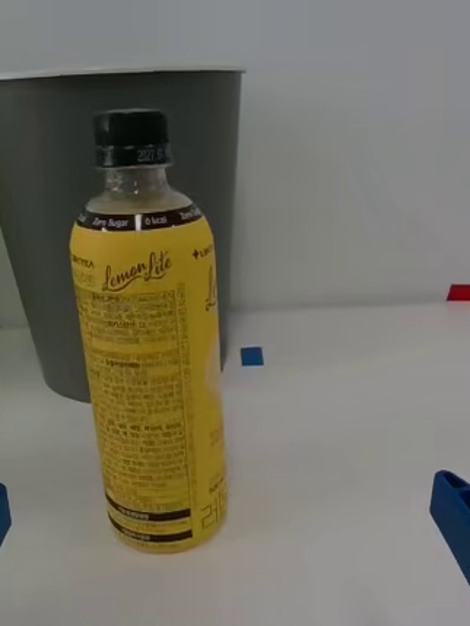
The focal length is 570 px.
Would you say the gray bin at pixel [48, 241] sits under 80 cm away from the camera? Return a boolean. True
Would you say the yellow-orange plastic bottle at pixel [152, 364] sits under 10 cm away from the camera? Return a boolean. False
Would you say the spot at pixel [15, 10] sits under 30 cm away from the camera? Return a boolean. False
